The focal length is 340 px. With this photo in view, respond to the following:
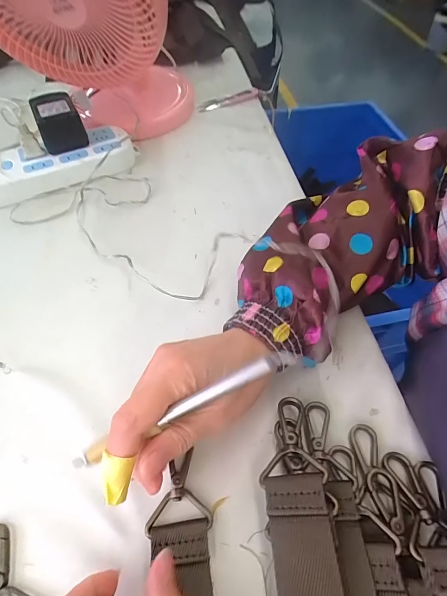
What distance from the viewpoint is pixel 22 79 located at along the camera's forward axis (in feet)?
1.911

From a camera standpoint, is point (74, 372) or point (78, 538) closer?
point (78, 538)

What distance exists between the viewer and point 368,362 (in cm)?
28.3

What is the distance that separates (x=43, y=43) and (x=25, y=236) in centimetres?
23.3

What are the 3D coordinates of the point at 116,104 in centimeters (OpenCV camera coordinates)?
(-15.9, -28.7, 50.4)

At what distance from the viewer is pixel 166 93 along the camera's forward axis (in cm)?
57.9

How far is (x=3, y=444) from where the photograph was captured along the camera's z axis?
25.3 centimetres

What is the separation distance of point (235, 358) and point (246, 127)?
0.425 meters

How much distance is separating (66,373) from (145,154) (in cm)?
32.0

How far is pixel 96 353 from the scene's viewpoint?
0.298 metres

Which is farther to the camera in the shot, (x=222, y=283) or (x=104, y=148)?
(x=104, y=148)

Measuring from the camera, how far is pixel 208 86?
61.4 cm

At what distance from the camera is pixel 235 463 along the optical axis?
24.2cm

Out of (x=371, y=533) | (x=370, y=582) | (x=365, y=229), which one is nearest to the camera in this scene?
(x=370, y=582)

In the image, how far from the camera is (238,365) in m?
0.208

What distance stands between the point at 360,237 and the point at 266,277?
87mm

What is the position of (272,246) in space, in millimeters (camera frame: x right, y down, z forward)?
(38, -40, 264)

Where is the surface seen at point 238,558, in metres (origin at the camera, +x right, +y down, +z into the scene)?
(0.009, 0.163, 0.212)

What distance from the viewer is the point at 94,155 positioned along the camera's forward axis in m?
0.421

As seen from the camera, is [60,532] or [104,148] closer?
[60,532]

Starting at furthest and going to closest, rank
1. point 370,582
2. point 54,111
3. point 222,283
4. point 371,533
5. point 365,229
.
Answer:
point 54,111 → point 222,283 → point 365,229 → point 371,533 → point 370,582

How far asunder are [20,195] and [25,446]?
294 millimetres

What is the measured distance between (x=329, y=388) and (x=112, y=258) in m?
0.241
